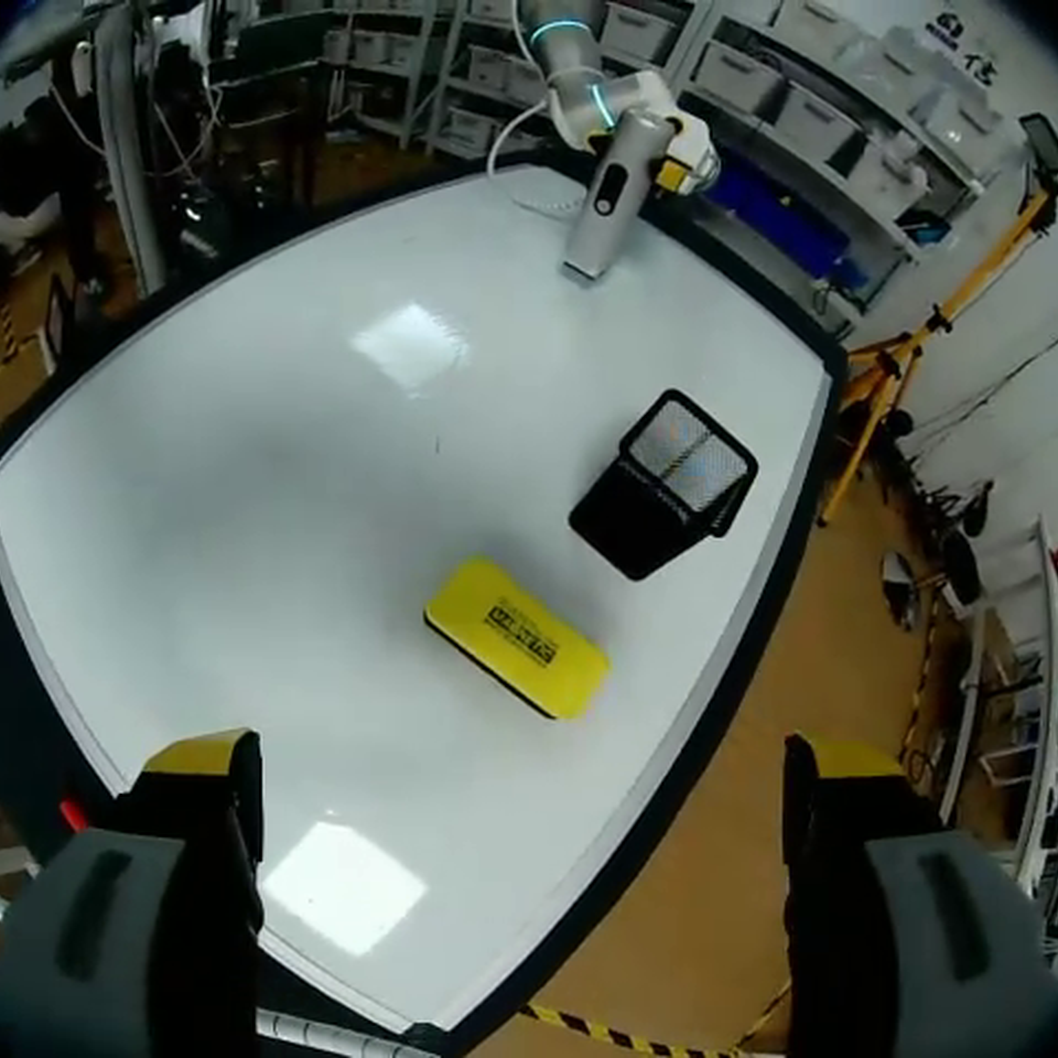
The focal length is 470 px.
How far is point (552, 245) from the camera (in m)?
0.477
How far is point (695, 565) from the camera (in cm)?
34.9
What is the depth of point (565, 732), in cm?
27.5
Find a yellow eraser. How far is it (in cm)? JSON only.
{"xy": [479, 611], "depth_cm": 26.6}
